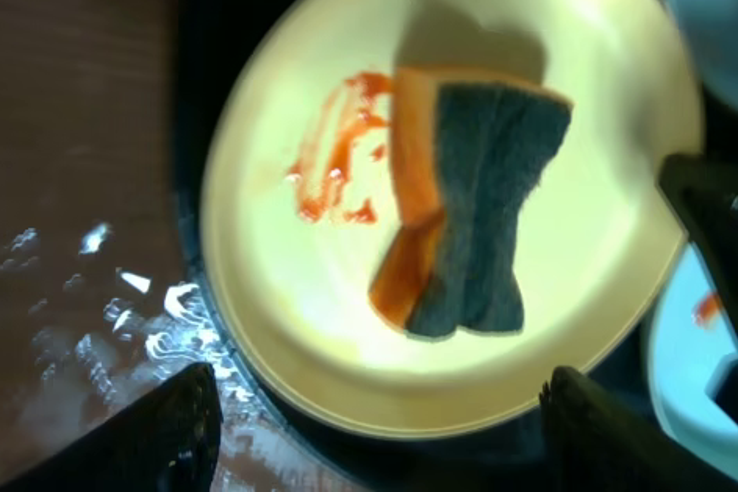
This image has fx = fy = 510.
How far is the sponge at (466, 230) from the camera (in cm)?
16.4
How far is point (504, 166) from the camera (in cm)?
15.6
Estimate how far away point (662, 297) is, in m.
0.224
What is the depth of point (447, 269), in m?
0.162
